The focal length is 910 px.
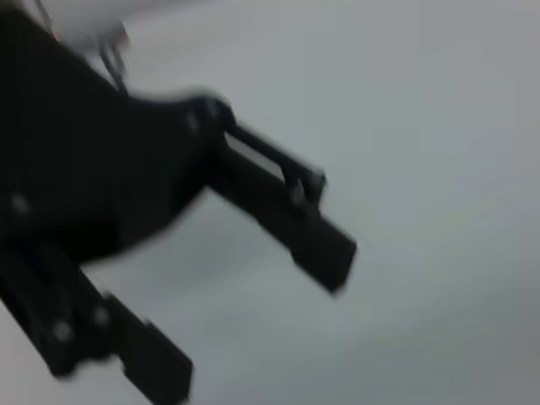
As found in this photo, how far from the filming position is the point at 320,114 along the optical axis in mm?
551

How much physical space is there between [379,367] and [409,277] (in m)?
0.06

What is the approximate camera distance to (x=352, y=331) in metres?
0.42

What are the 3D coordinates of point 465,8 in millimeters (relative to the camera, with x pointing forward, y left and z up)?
(603, -129, 127)

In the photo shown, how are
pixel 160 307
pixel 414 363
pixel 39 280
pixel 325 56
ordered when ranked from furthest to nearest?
pixel 325 56, pixel 160 307, pixel 414 363, pixel 39 280

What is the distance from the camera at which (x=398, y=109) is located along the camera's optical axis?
1.761ft

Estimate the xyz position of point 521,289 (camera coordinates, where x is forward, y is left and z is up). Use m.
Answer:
(0.416, -0.116, -0.040)

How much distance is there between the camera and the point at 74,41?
0.68 m

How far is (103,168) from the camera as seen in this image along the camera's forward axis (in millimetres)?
228

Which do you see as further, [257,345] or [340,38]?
[340,38]

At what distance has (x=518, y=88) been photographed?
527 millimetres

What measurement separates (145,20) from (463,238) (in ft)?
1.09

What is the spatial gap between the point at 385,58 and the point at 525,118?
111 mm

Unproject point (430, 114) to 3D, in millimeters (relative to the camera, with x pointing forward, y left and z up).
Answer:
(528, -93, 51)

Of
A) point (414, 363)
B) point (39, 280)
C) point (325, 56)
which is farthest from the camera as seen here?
point (325, 56)

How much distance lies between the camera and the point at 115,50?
63.2 centimetres

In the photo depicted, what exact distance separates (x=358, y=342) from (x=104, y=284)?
14.4cm

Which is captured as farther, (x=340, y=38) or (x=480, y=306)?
(x=340, y=38)

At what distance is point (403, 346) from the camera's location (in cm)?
40.6

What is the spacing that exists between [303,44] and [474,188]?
0.617 ft

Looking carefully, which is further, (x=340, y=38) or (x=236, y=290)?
(x=340, y=38)

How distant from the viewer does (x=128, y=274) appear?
48.2cm

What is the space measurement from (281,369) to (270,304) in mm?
41
